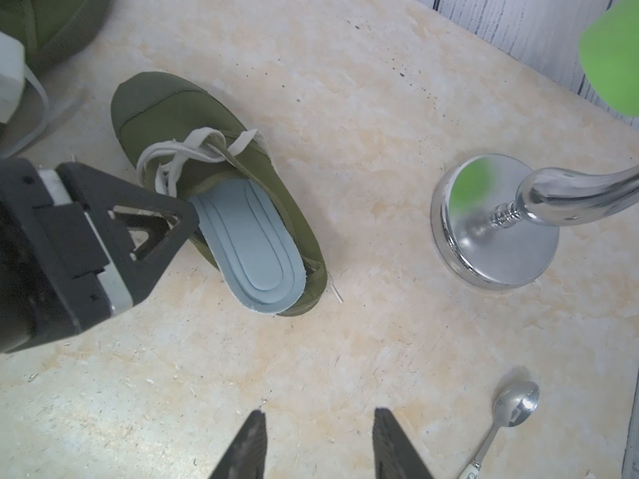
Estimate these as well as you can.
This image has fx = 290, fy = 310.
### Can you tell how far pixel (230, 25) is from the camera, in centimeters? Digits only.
33.9

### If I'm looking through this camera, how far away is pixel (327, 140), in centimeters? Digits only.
32.8

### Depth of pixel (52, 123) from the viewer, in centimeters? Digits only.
29.0

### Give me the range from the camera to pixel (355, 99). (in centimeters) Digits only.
34.4

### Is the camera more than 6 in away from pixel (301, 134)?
Yes

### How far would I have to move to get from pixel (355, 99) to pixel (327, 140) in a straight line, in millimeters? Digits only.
62

